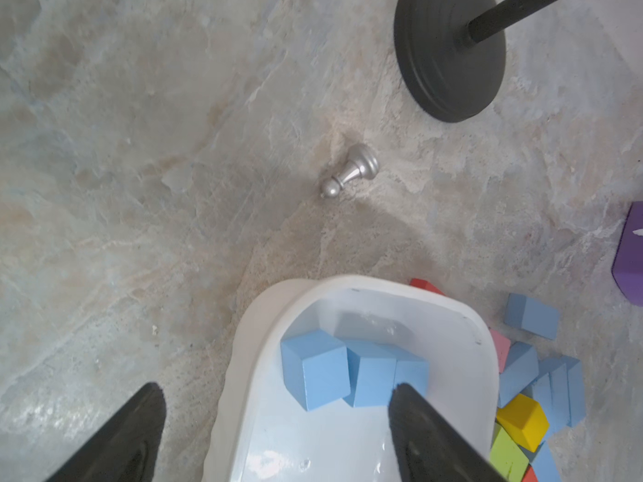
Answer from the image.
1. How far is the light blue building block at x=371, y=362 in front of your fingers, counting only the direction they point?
68 millimeters
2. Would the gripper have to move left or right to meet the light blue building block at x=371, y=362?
right
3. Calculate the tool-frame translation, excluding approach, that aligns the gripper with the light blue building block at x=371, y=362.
right 57 millimeters, down 69 millimeters
